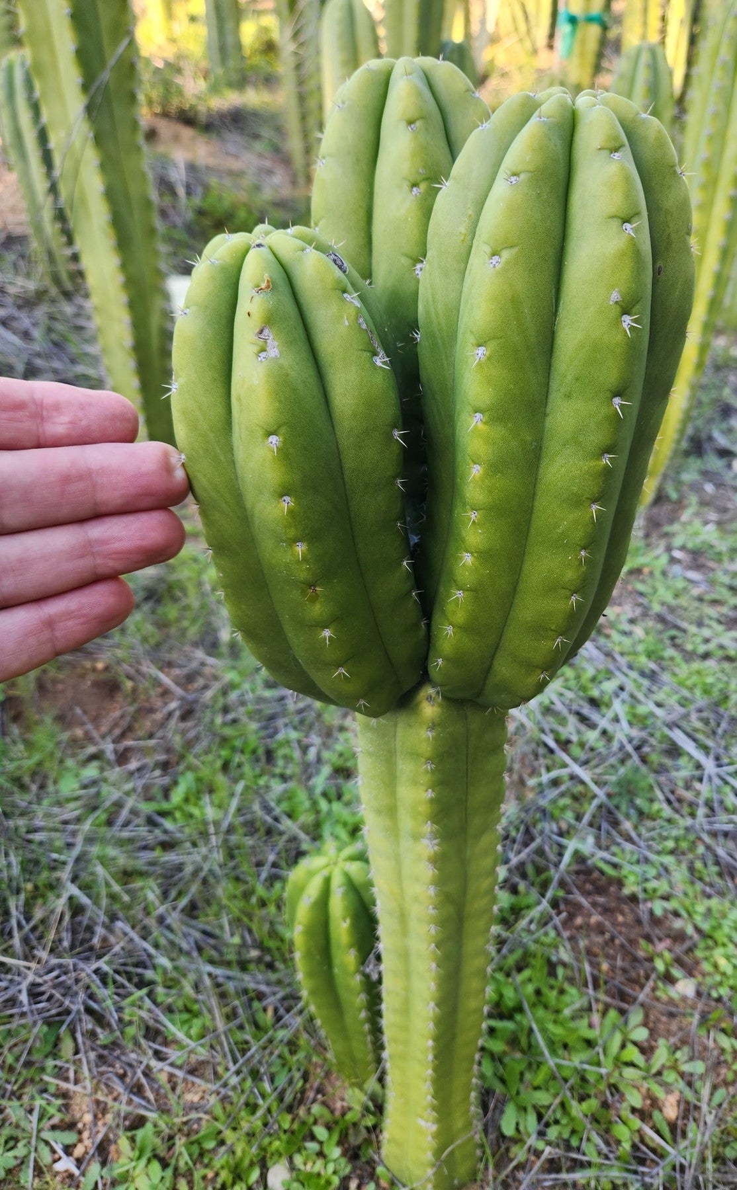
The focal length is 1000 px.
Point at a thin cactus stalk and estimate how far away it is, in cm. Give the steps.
Pixel: (339, 954)
Endpoints: (324, 852), (360, 1085)
Apparent size = √((360 - 324)² + (1085 - 852)²) = 236 px
Real size ≈ 10.1 cm
Distance from the camera = focal length × real size / apparent size = 1000 × 10.1 / 236 = 42.8 cm
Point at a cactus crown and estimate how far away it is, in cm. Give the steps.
Pixel: (488, 402)
Endpoints: (327, 697), (550, 93)
Apparent size = √((550 - 327)² + (697 - 93)²) = 644 px
Real size ≈ 17.9 cm
Distance from the camera = focal length × real size / apparent size = 1000 × 17.9 / 644 = 27.8 cm
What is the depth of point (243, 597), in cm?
30.6
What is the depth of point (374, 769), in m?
0.355
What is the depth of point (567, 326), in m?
0.264
